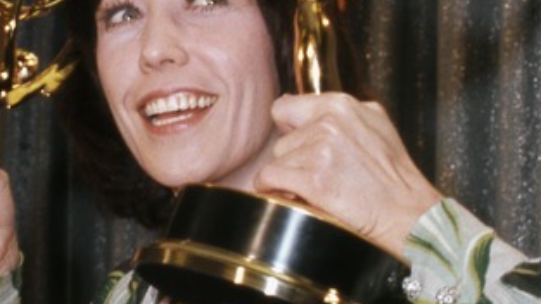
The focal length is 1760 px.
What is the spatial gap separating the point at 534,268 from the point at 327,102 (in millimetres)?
179

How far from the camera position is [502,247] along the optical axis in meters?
1.19

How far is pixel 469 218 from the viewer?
118 cm

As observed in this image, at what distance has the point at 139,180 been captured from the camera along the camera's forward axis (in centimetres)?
194

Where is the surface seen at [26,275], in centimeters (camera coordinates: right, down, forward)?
(-45, 23, 323)

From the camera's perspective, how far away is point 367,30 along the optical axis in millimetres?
2386

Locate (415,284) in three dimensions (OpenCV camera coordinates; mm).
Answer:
(95, 87, 1165)

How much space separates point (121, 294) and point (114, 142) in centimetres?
22

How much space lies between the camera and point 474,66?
223 cm

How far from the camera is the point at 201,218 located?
3.71 ft

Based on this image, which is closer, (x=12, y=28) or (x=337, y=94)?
(x=337, y=94)

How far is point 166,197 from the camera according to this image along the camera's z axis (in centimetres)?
194

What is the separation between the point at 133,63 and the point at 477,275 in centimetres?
51

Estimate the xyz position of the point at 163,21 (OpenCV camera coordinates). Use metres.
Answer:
(-0.09, -0.12, 1.55)

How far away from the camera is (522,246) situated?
2131 millimetres

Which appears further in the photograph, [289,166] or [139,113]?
[139,113]

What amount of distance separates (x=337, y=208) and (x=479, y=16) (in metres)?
1.13

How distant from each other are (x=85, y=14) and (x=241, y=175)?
9.7 inches

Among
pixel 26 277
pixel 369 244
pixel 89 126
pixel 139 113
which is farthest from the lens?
pixel 26 277

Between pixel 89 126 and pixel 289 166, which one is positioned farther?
pixel 89 126

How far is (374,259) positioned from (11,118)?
2.20 metres

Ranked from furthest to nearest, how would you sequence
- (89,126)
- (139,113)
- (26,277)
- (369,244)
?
(26,277)
(89,126)
(139,113)
(369,244)

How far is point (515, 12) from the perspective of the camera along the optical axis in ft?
7.10
